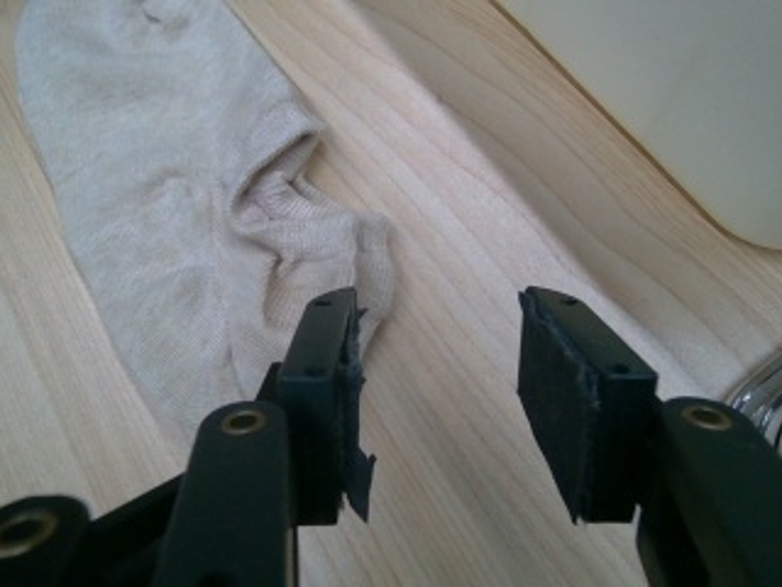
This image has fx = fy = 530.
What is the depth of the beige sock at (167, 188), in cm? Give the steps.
Physical size ≈ 8.7 cm
Opposite edges: (69, 241), (308, 113)
Apparent size = √((308 - 69)² + (241 - 113)²) = 271 px
Distance = focal length · physical size / apparent size = 530 · 8.7 / 271 = 17.0 cm
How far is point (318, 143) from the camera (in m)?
0.175
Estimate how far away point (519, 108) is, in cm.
17.7
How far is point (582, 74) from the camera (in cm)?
17.0
